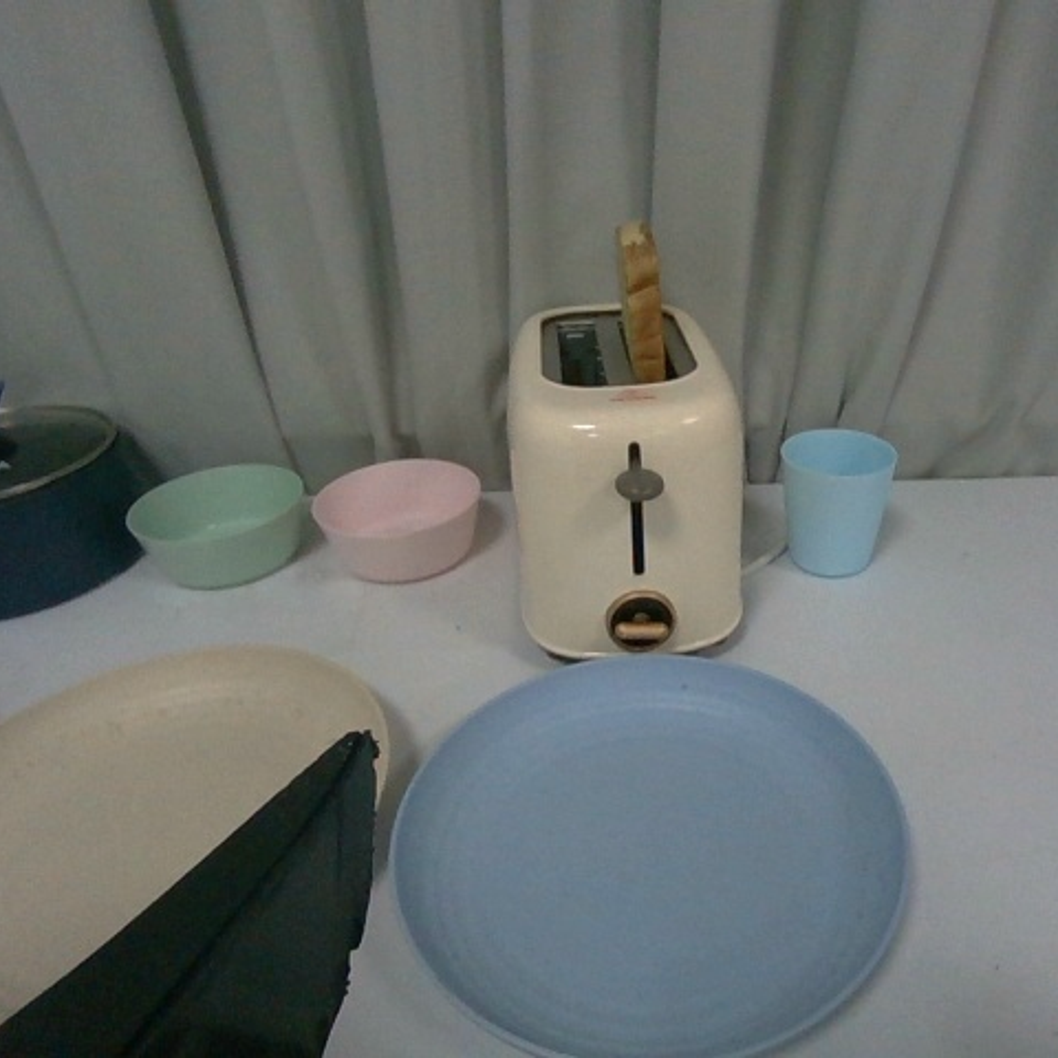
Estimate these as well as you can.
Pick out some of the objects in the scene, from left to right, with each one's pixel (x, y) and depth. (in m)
green bowl: [225, 525], 0.669 m
pink bowl: [411, 519], 0.668 m
cream toaster: [629, 492], 0.442 m
bread slice: [640, 292], 0.507 m
blue plate: [651, 856], 0.400 m
light blue cup: [836, 481], 0.557 m

